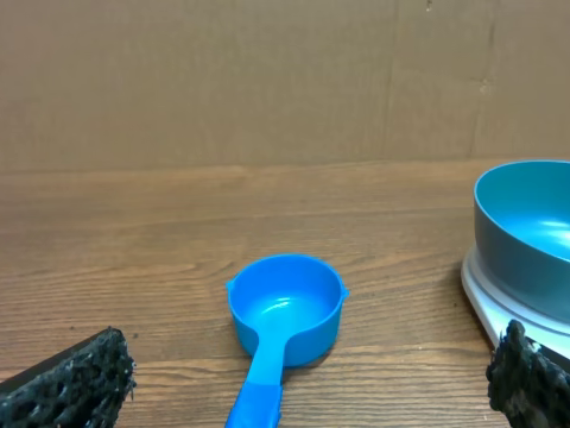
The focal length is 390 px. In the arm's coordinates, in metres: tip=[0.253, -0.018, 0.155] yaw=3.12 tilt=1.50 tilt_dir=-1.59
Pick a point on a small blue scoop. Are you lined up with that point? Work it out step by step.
Small blue scoop: at (287, 291)
Going straight down, the gripper lands: below the picture
Offset right in the picture ≈ -0.026 m
Offset up in the picture ≈ 0.191 m
Picture right, in the arm's axes = (cos(yaw), sin(yaw)) = (cos(3.12), sin(3.12)) = (-1.000, 0.022)
Picture up, in the arm's axes = (-sin(yaw), cos(yaw)) = (-0.022, -1.000)
Move = offset right × picture right + offset up × picture up = -0.026 × (-1.000, 0.022) + 0.191 × (-0.022, -1.000) = (0.022, -0.192) m
New position = tip + move = (0.253, -0.018) + (0.022, -0.192) = (0.275, -0.210) m
Distance to move = √(0.022² + (-0.192)²) = 0.193 m
Lined up (within 0.02 m)? 0.193 ≥ 0.02, so no
